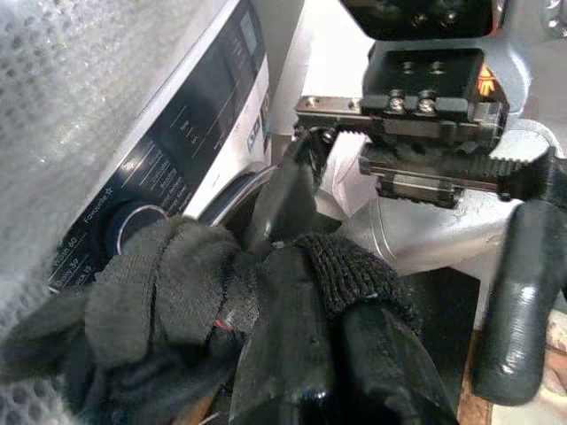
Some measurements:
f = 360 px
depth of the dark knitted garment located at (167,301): 10.1 cm.
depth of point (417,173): 14.9 cm.
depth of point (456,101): 11.7 cm.
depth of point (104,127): 20.9 cm.
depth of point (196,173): 36.6 cm.
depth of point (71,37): 16.3 cm.
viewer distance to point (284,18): 46.4 cm.
